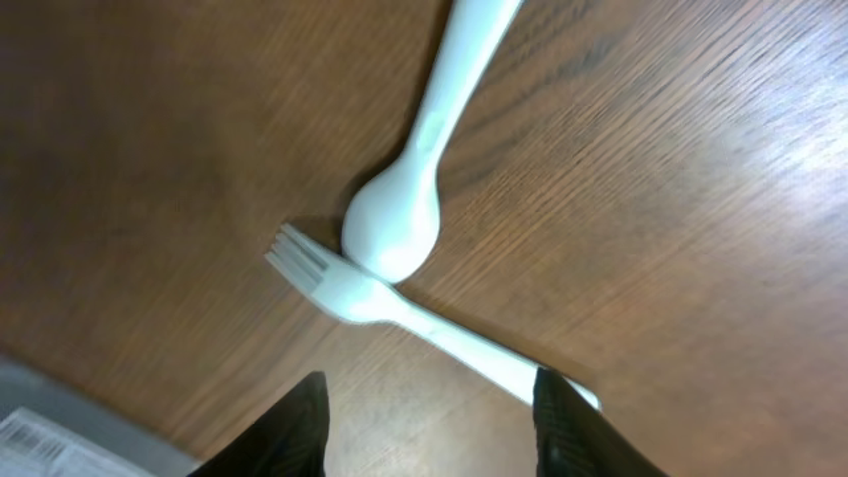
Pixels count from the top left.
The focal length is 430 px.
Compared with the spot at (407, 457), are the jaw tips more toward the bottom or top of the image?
top

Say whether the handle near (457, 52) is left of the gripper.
no

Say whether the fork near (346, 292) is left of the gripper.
yes

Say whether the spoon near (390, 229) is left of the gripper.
yes

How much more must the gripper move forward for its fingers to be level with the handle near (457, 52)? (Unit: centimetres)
7.3 centimetres

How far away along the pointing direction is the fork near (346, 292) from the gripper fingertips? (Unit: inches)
2.8 inches

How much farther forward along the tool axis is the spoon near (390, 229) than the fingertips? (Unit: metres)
0.069 metres

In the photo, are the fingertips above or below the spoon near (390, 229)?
below

